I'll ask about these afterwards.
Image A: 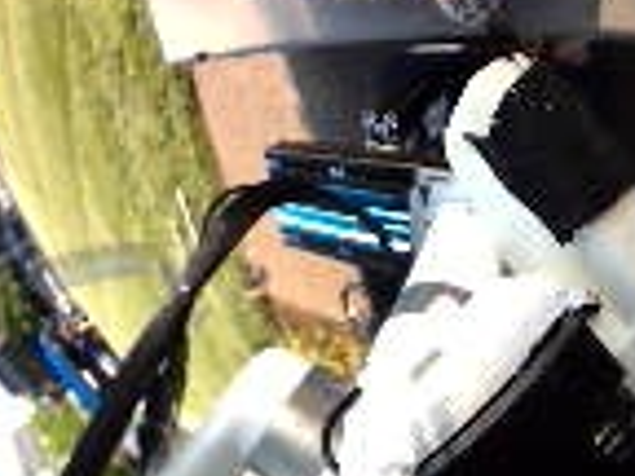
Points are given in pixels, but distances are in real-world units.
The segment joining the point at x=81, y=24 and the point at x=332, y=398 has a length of 2.8 m.
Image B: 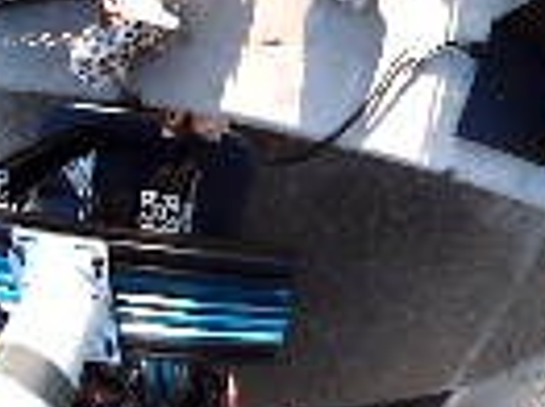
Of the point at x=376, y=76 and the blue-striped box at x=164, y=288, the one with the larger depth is the point at x=376, y=76.
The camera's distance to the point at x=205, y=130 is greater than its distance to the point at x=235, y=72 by 0.2 m.
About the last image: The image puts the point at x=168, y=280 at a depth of 0.4 m.
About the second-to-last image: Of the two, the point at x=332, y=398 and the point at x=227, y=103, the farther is the point at x=227, y=103.
